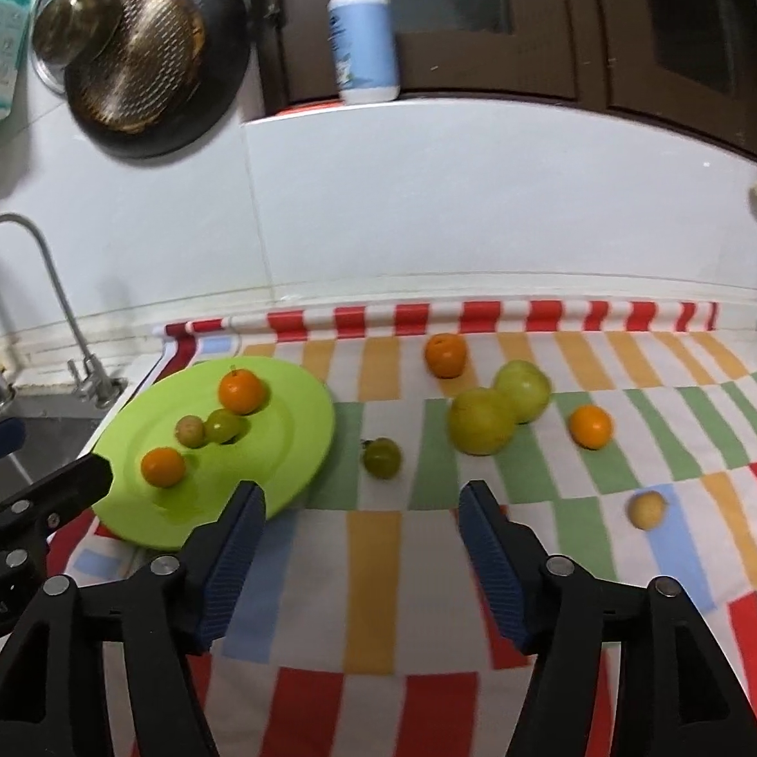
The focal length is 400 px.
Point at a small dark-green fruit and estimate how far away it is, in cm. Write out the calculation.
Pixel: (382, 457)
Opposite edges: (382, 437), (382, 479)
Span in pixels = 479 − 437 = 42 px
True span ≈ 3.0 cm
Depth = focal length × true span / span in pixels = 400 × 3.0 / 42 = 28.6 cm
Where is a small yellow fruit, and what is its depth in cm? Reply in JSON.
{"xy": [647, 509], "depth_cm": 19.7}
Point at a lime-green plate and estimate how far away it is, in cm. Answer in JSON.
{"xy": [292, 453], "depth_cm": 28.8}
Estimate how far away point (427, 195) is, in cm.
36.2
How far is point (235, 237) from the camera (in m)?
0.397
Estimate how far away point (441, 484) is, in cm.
26.6
